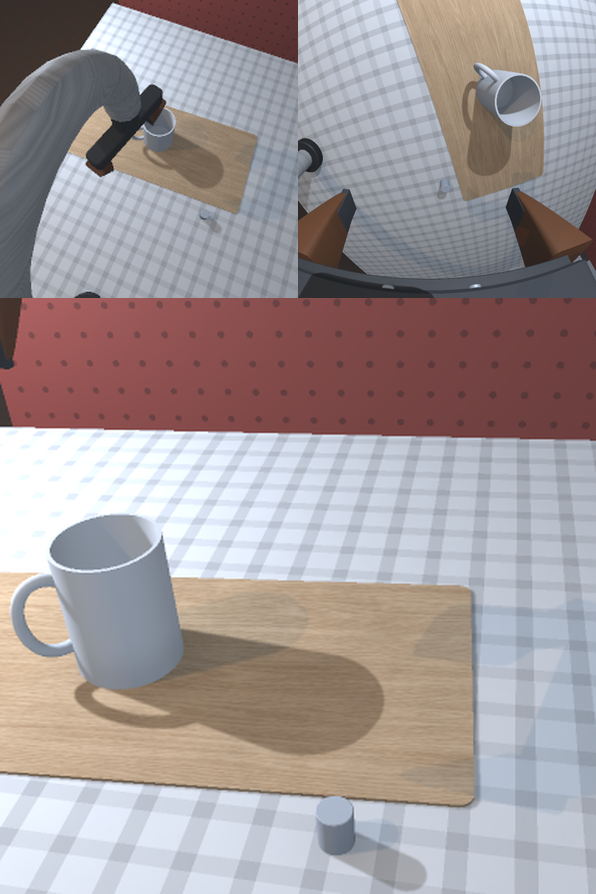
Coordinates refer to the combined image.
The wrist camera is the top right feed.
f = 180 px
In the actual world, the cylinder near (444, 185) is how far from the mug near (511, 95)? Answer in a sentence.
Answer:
Going straight from the cylinder near (444, 185) to the mug near (511, 95) covers 25.0 cm.
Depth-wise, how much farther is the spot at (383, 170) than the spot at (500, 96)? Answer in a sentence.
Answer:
In this image, the spot at (383, 170) is behind the spot at (500, 96) by roughly 5.6 cm.
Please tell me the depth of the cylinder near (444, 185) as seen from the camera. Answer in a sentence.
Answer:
The cylinder near (444, 185) appears at a camera distance of 41.5 cm.
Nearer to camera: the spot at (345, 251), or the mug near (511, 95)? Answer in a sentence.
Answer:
In this photo, of the spot at (345, 251) and the mug near (511, 95), the one closer to the camera is the mug near (511, 95).
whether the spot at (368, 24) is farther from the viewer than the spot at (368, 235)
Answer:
No.
